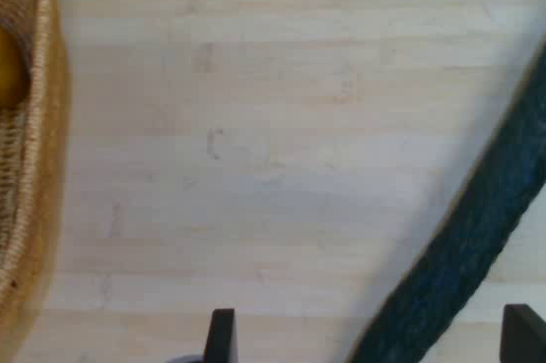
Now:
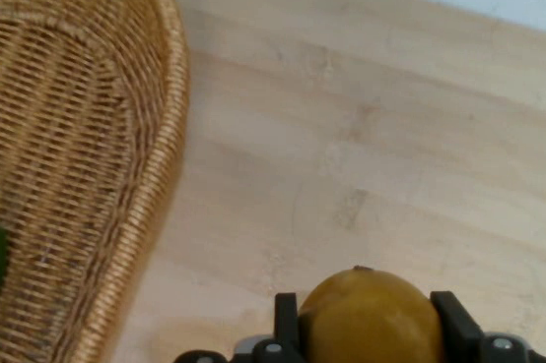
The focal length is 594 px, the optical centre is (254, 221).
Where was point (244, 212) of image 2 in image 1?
[137, 84]
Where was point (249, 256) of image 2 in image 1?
[150, 111]
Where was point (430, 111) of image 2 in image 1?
out of view
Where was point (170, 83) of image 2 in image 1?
out of view
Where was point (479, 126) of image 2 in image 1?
out of view
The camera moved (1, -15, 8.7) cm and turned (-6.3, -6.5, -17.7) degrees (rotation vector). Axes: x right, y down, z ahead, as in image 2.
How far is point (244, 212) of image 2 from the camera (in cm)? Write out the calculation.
Match in image 1: (137, 84)
Lens distortion: small
Without the rotation = (137, 84) rotated by (6.3, 6.5, 17.7) degrees = (260, -4)
Disparity in y = -4 - 212 = -216 px
Pixels from centre = -4 - 221 = -225 px
Depth = (focal length × move down - pixels from centre × move ahead) / disparity = (594 × (-15) - (-225) × 8.7) / (-216) = (-8910 - (-1957.5)) / (-216) = -6952.5 / (-216) = 32.2 cm
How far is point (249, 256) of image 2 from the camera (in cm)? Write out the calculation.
Match in image 1: (150, 111)
Lens distortion: small
Without the rotation = (150, 111) rotated by (6.3, 6.5, 17.7) degrees = (264, 27)
Disparity in y = 27 - 256 = -229 px
Pixels from centre = 27 - 221 = -194 px
Depth = (focal length × move down - pixels from centre × move ahead) / disparity = (594 × (-15) - (-194) × 8.7) / (-229) = (-8910 - (-1687.8)) / (-229) = -7222.2 / (-229) = 31.5 cm
